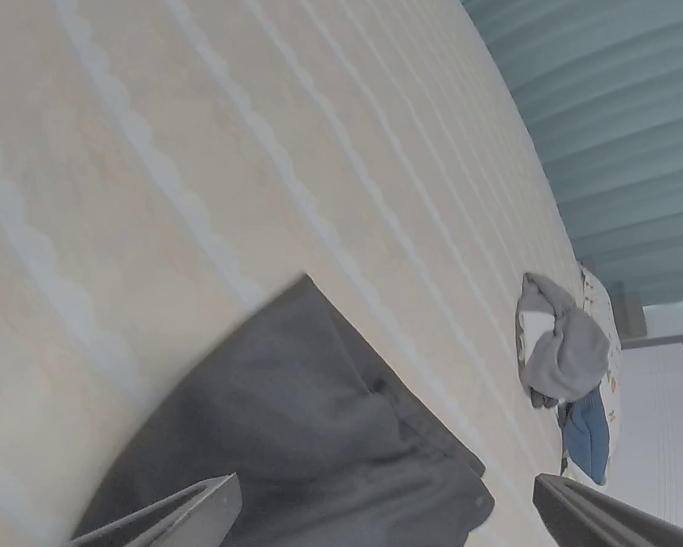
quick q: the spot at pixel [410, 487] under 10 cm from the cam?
nope
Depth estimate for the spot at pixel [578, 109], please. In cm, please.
about 108.5 cm
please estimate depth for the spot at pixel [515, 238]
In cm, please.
about 55.1 cm
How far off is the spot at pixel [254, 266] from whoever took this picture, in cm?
about 19.1 cm
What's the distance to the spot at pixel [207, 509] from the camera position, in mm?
about 68 mm
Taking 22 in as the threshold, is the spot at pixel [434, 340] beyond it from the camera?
nope
